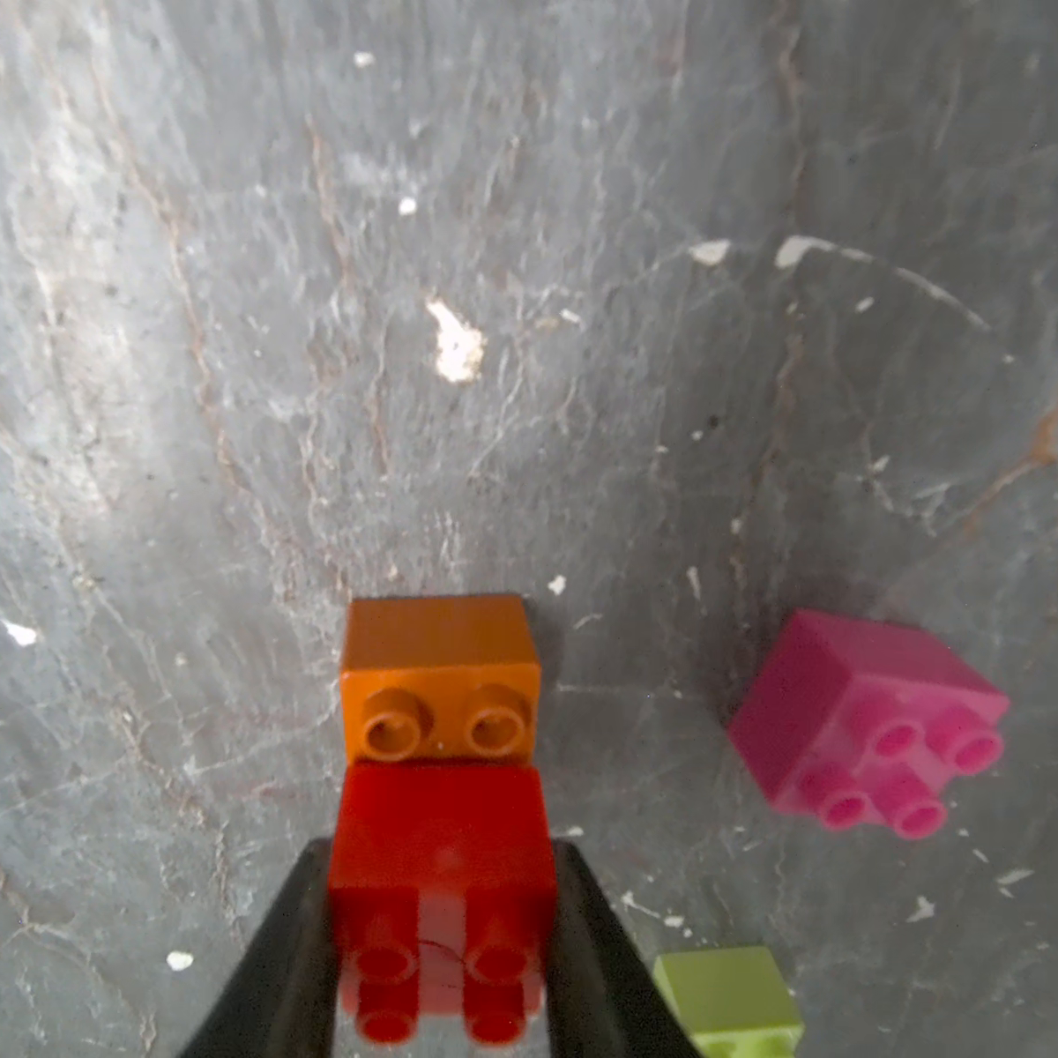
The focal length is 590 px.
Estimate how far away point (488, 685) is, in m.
0.092
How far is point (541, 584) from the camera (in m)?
0.110
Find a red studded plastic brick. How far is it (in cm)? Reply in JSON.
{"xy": [441, 824], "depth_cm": 8.6}
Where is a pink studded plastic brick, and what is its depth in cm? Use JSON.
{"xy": [853, 696], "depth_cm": 10.2}
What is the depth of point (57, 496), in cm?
9.6
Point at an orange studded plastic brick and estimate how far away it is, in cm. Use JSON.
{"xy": [441, 641], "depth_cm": 9.6}
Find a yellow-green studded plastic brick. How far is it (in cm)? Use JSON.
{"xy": [726, 998], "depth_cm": 15.8}
